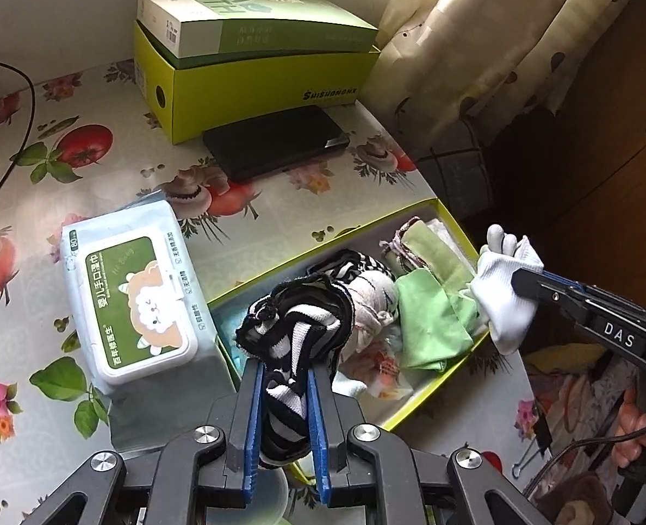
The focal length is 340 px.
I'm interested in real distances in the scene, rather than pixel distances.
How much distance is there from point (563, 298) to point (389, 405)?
160 millimetres

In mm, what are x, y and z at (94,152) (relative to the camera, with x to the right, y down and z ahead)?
(-236, -122, 280)

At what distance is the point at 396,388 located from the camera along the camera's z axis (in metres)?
0.250

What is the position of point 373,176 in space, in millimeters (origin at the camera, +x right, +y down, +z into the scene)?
(62, -103, 394)

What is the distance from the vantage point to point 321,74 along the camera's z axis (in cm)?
35.6

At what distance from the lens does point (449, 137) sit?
0.716 metres

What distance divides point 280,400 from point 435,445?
0.250 meters

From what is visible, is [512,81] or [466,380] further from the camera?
[512,81]

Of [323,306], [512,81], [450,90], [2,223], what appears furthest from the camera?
[512,81]

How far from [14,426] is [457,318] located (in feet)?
1.295

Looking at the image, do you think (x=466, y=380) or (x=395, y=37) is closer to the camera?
(x=466, y=380)

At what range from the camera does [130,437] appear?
0.557 ft

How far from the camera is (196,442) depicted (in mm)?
70

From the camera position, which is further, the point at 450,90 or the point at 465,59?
the point at 450,90

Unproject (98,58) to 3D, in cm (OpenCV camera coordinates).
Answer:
(-28.7, -28.4, 31.0)

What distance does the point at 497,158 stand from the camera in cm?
84.1

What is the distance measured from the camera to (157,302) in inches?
7.19

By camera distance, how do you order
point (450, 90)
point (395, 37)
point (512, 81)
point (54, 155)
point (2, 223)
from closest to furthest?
point (2, 223) < point (54, 155) < point (395, 37) < point (450, 90) < point (512, 81)

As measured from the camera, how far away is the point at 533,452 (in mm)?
313

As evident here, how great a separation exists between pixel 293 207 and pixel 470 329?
211 mm

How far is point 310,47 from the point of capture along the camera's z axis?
0.305m

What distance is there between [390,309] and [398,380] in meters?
0.060

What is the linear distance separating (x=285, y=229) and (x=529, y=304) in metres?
0.223
